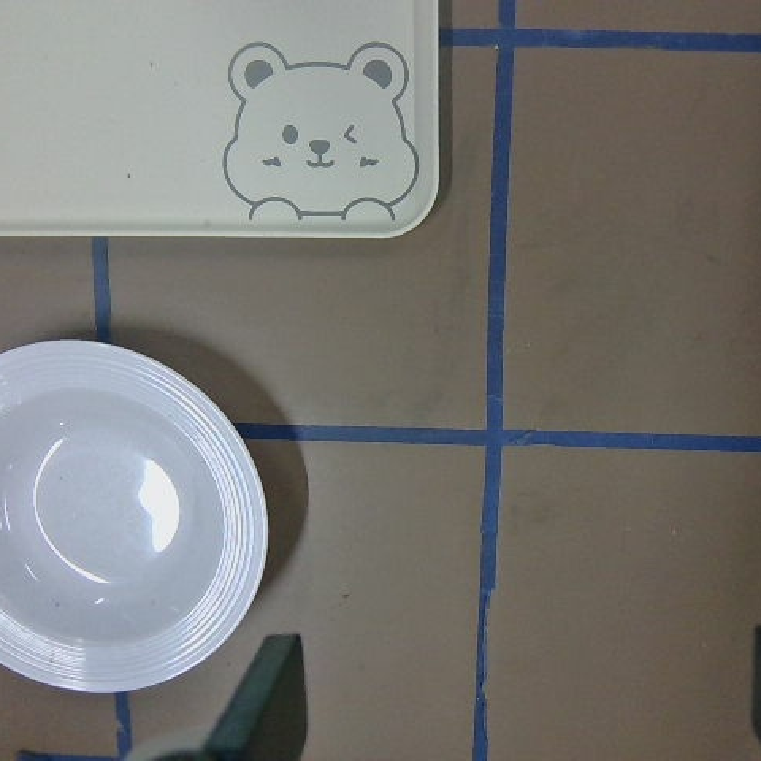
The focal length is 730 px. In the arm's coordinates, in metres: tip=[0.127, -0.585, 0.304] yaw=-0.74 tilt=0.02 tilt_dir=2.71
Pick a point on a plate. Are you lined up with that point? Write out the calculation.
Plate: pixel (114, 535)
Going straight down, the gripper lands at: (501, 423)
Error right in the image: about -0.253 m
Error up in the image: about -0.070 m
Image right, in the arm's axes = (cos(yaw), sin(yaw)) = (cos(-0.74), sin(-0.74)) = (0.738, -0.674)
Image up, in the arm's axes = (-sin(yaw), cos(yaw)) = (0.674, 0.738)
Move = error right * image right + error up * image up = -0.253 * (0.738, -0.674) + (-0.070) * (0.674, 0.738) = (-0.234, 0.119) m
Target = tip + move = (0.127, -0.585) + (-0.234, 0.119) = (-0.107, -0.466) m
Distance to move = sqrt((-0.234)^2 + 0.119^2) = 0.263 m
Lined up (within 0.02 m)? 0.263 >= 0.02, so no
